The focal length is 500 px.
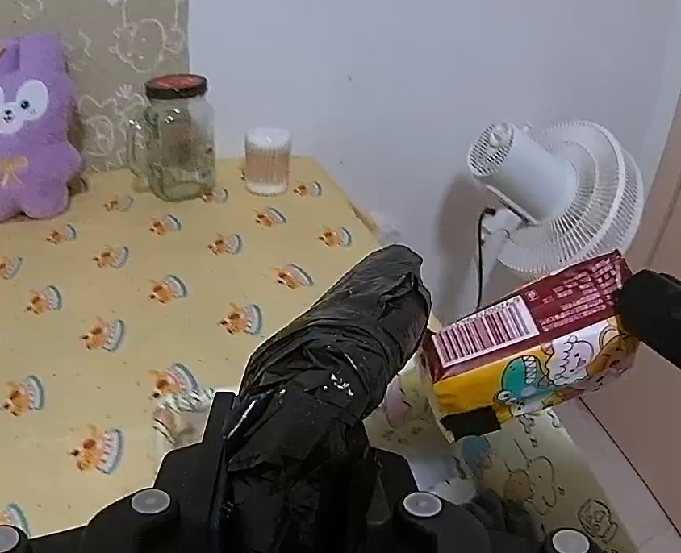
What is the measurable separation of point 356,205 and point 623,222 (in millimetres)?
421

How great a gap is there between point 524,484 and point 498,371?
15.1 cm

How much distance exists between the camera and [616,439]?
123.6cm

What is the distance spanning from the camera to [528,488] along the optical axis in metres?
0.239

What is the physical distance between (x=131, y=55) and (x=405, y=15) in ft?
1.273

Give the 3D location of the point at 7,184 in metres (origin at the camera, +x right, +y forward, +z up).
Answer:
(-0.374, 0.464, 0.107)

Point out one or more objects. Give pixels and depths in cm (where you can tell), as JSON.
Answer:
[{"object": "purple plush bunny", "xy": [25, 128], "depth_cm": 45.3}, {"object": "glass jar", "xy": [177, 143]}, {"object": "yellow tablecloth", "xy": [31, 362], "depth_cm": 33.7}, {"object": "small swab container", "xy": [267, 163], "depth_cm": 57.9}, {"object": "yellow cartoon tissue pack", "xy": [525, 353], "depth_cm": 13.1}, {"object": "cartoon-print fabric bin", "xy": [556, 476], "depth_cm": 22.1}]

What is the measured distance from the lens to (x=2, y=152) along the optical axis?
0.450m

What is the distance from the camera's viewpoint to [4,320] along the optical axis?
366 millimetres

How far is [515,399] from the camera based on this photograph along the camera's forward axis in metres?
0.135

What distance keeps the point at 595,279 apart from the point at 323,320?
0.277 feet

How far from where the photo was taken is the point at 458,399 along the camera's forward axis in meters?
0.136

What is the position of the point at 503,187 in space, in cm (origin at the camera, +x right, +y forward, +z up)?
(23.6, 67.7, 12.6)

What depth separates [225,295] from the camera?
43.3 cm

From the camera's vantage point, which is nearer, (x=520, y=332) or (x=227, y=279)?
(x=520, y=332)

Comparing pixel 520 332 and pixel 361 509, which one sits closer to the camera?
pixel 361 509

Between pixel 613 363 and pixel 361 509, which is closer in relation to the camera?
pixel 361 509

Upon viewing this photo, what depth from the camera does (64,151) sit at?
496 millimetres
